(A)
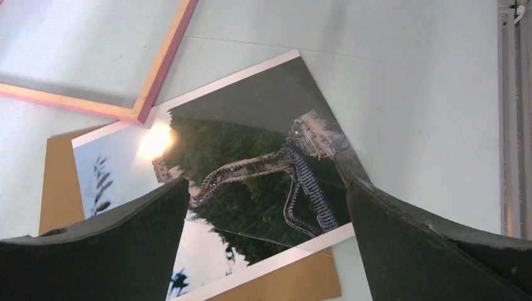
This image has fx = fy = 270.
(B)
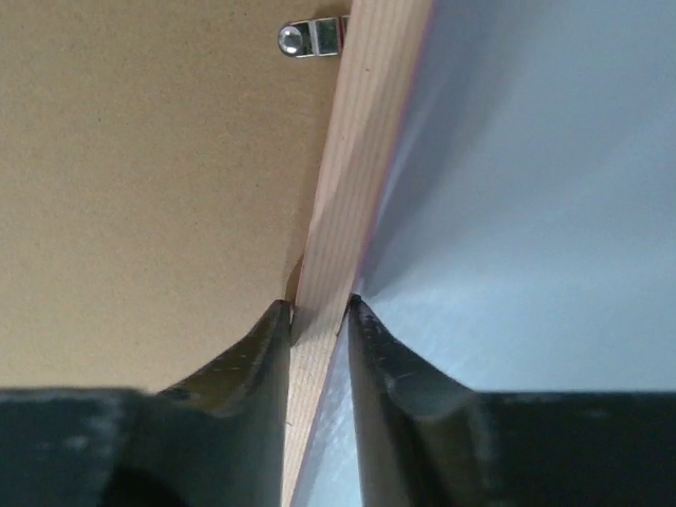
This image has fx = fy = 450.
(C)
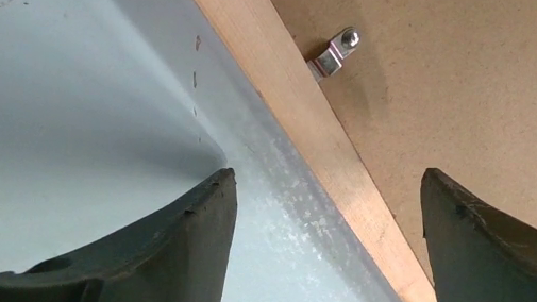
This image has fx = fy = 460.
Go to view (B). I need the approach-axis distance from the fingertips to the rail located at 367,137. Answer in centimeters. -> 1 cm
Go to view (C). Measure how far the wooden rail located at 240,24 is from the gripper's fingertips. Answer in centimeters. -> 6 cm
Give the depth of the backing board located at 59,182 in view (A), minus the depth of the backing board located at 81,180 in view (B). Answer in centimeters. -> 25 cm
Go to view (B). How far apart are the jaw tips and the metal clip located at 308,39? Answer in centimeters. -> 8 cm
